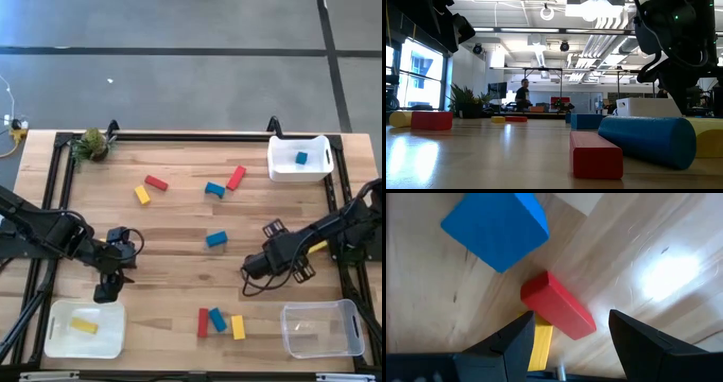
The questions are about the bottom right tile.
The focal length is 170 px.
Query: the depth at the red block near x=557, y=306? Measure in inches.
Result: 5 in.
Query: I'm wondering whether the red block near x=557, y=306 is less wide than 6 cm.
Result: yes
